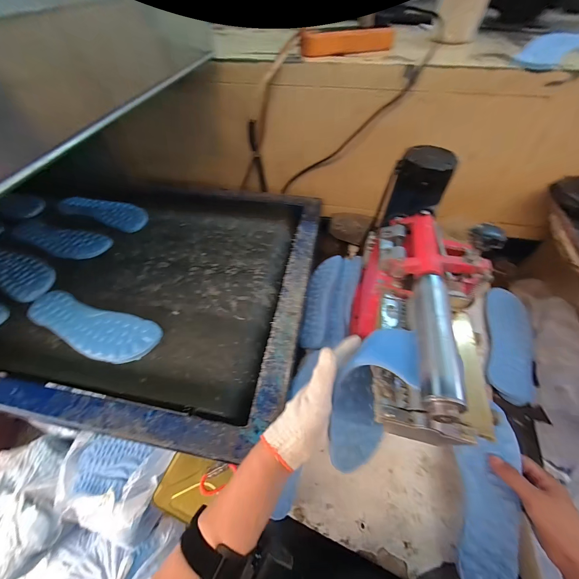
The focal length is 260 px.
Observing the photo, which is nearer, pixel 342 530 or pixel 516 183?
pixel 342 530

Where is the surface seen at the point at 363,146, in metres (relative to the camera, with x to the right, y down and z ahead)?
(0.170, -0.330, 0.607)

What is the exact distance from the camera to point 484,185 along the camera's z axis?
0.59m

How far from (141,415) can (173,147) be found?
0.57 metres

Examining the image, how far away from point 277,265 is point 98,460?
727 millimetres

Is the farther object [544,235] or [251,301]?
[544,235]

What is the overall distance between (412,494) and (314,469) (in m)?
0.15

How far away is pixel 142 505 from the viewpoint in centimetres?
61.2

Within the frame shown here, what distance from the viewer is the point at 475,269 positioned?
348mm

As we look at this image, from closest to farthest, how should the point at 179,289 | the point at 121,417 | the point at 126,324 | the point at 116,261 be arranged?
the point at 121,417 < the point at 126,324 < the point at 179,289 < the point at 116,261

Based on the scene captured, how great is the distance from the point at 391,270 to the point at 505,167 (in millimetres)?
415

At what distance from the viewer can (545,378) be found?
19.92 inches

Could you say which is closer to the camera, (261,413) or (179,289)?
(261,413)

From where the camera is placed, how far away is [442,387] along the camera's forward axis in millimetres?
251

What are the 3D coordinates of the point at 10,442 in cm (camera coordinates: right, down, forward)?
(-100.4, 55.2, 94.8)

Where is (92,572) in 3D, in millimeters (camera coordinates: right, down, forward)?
(-483, 696, 647)

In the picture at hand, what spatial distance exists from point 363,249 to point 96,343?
55.1 centimetres

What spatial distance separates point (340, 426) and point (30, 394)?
0.46 metres

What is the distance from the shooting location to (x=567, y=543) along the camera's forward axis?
0.29m

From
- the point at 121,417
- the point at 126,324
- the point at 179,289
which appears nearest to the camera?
the point at 121,417

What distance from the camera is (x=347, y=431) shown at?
331 millimetres

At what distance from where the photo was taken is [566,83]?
1.425ft

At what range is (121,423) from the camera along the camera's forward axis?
0.37m
